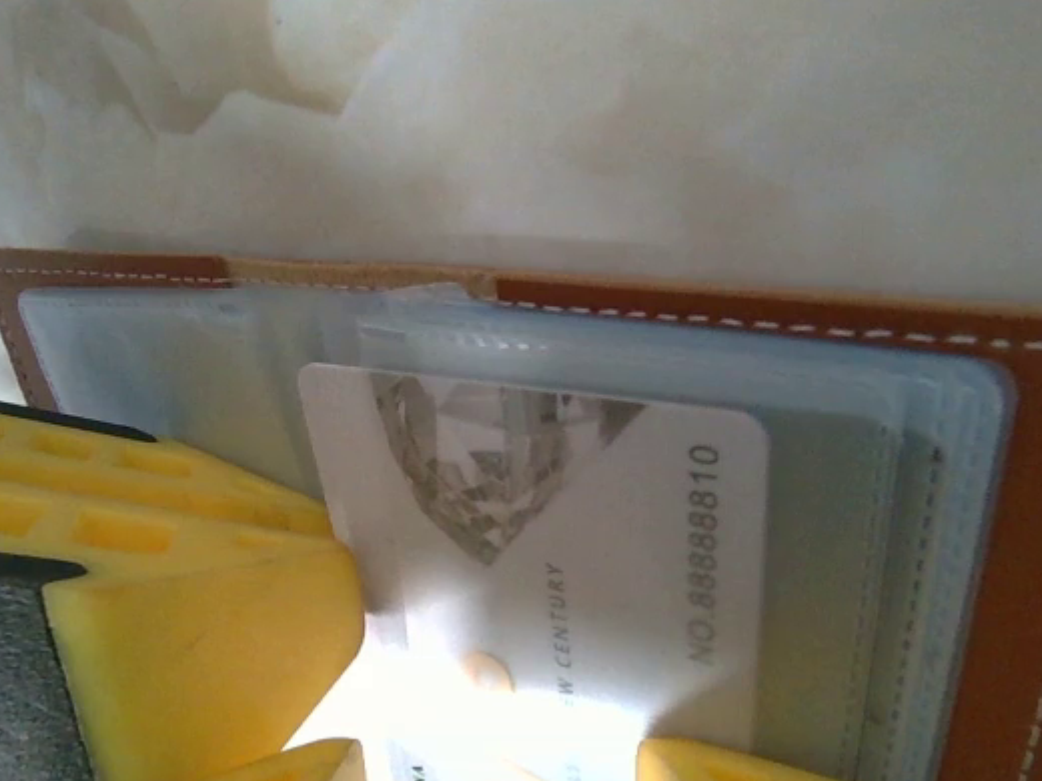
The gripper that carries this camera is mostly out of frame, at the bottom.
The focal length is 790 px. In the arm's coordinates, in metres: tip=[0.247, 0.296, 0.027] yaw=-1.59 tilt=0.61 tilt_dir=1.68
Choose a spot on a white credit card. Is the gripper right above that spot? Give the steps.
White credit card: at (556, 547)
Where the gripper would land: (540, 732)
Error right in the picture ≈ 0.000 m
Error up in the picture ≈ 0.028 m
Picture right, in the arm's axes = (cos(yaw), sin(yaw)) = (cos(-1.59), sin(-1.59)) = (-0.019, -1.000)
Picture up, in the arm's axes = (-sin(yaw), cos(yaw)) = (1.000, -0.019)
Move = error right · picture right + error up · picture up = 0.000 · (-0.019, -1.000) + 0.028 · (1.000, -0.019) = (0.028, -0.001) m
Target = tip + move = (0.247, 0.296) + (0.028, -0.001) = (0.275, 0.295) m
Distance to move = √(0.028² + (-0.001)²) = 0.028 m
Lined up (within 0.02 m)? 0.028 ≥ 0.02, so no
